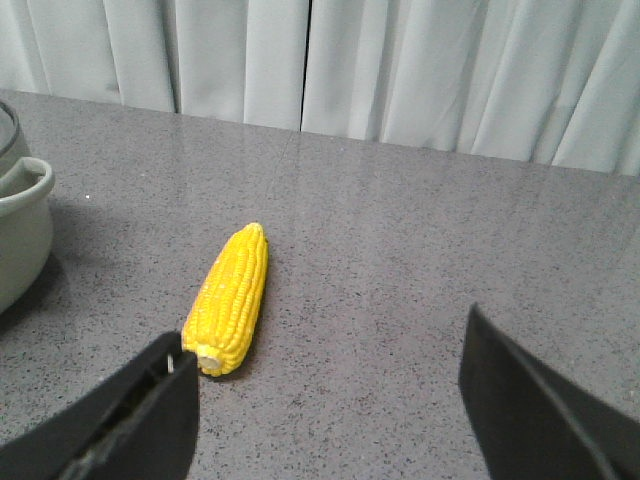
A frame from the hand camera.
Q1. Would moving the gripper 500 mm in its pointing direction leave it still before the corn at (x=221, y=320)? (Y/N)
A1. N.

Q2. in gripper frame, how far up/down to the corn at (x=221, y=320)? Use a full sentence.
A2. The TCP, moving up or down in the gripper frame to center on the corn at (x=221, y=320), needs to go 12.1 cm down.

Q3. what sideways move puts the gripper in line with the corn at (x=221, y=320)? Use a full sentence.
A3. With respect to the gripper tips, the lateral displacement of the corn at (x=221, y=320) is 7.5 cm left.

